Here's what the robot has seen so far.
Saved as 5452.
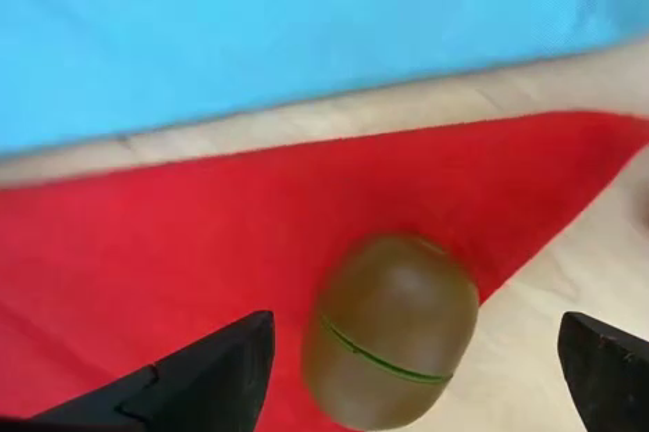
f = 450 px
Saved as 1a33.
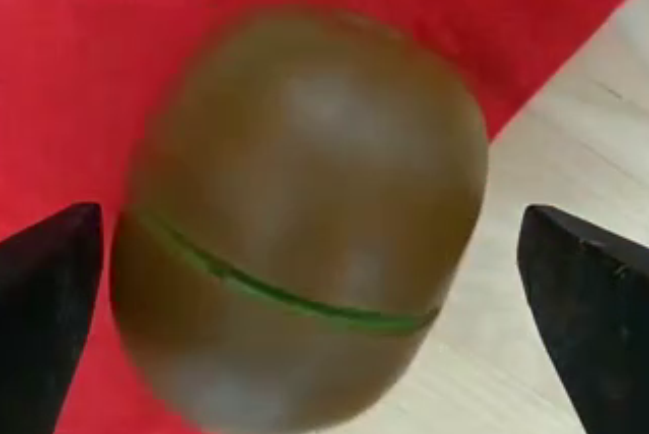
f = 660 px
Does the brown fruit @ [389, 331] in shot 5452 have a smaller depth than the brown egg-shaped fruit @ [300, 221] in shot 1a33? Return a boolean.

false

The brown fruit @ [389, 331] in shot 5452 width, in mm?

46 millimeters

